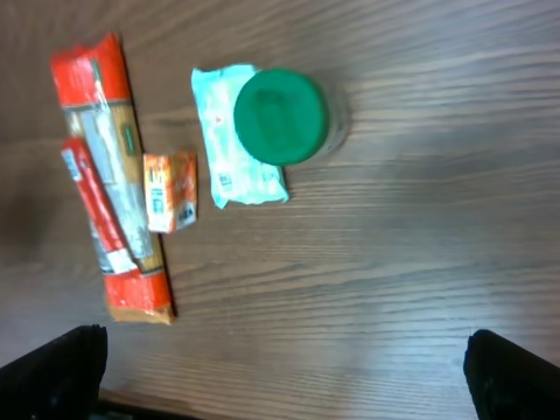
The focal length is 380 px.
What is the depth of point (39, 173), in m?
0.48
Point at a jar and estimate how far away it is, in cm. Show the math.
Position in the image: (292, 118)
Edge pixels: (291, 70), (291, 163)
Size in pixels = 163 - 70 = 93 px
True size ≈ 6.1 cm
Depth = focal length × true size / size in pixels = 380 × 6.1 / 93 = 24.9 cm
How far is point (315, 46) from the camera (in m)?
0.32
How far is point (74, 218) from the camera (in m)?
0.47
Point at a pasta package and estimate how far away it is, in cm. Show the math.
Position in the image: (89, 74)
Edge pixels: (84, 47), (139, 321)
Size in pixels = √((139 - 84)² + (321 - 47)²) = 279 px
True size ≈ 29.7 cm
Depth = focal length × true size / size in pixels = 380 × 29.7 / 279 = 40.5 cm
